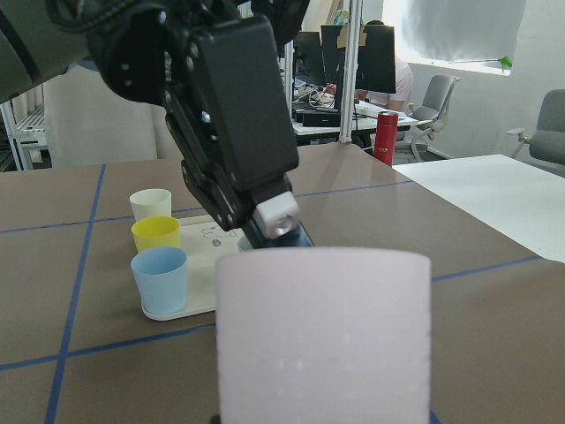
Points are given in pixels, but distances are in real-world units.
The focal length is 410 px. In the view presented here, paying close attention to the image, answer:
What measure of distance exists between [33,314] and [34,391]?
158 mm

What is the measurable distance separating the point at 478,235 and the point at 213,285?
53.4 cm

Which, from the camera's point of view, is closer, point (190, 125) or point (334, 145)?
point (190, 125)

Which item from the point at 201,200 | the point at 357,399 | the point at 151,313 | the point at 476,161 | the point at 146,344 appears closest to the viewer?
the point at 357,399

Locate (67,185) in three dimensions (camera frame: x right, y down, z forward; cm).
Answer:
(-56.3, -6.7, 106.4)

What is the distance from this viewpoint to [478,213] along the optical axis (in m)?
1.150

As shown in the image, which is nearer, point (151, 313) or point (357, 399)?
point (357, 399)

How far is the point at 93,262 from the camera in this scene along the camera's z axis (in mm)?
726

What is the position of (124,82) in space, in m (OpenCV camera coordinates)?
(-0.083, -0.067, 0.213)

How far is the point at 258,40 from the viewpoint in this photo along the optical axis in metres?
0.172

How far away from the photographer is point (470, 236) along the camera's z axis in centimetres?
81.6

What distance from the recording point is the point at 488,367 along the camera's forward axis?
0.509 meters

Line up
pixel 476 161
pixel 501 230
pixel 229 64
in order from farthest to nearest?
pixel 476 161 → pixel 501 230 → pixel 229 64

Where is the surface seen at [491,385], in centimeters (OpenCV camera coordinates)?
(24.7, 20.8, 48.5)

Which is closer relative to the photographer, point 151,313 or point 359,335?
point 359,335

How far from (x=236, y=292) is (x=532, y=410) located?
48.9 cm

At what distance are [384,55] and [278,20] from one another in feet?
6.164

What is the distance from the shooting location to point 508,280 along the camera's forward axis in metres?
0.680

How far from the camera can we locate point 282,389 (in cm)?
10.7

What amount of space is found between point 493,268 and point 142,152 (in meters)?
1.487

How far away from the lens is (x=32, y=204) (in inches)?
37.53

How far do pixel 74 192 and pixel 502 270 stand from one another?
967 millimetres

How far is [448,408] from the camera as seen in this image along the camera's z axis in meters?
0.456
